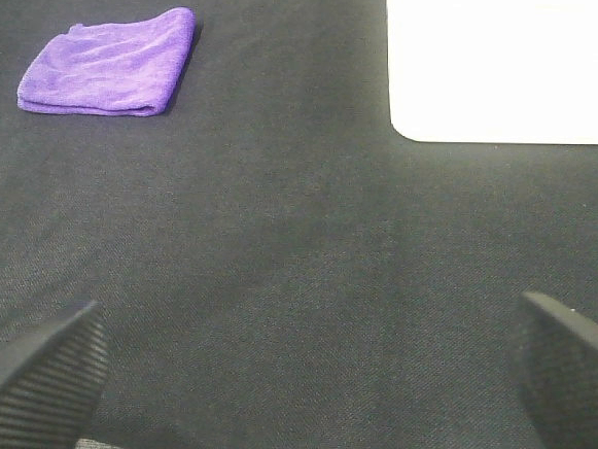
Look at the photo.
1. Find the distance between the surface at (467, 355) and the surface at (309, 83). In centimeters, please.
31.3 cm
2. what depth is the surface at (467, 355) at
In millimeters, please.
354 mm
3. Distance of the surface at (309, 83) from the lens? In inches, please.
20.9 in
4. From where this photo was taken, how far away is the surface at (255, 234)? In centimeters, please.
42.7 cm
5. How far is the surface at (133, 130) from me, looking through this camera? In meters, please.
0.514 m
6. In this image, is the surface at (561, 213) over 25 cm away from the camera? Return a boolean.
True
